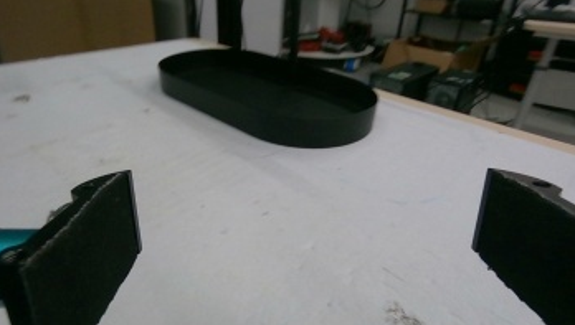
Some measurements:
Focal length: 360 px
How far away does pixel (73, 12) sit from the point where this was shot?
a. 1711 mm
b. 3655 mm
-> a
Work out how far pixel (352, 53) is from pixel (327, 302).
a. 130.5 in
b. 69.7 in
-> a
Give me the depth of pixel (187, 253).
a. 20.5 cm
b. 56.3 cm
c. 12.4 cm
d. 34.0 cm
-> a
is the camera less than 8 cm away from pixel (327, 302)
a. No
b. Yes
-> a
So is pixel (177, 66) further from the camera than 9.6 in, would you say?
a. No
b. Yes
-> b
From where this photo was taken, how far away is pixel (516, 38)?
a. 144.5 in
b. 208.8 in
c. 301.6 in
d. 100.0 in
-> d
